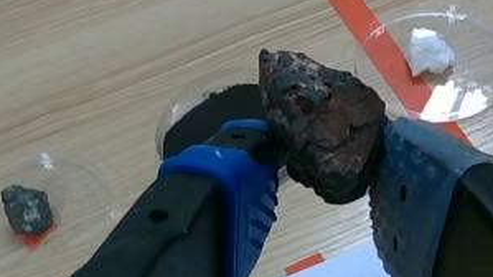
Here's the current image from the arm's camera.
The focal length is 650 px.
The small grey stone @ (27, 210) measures 23 millimeters across.
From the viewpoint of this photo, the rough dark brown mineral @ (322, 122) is 134 millimeters away.
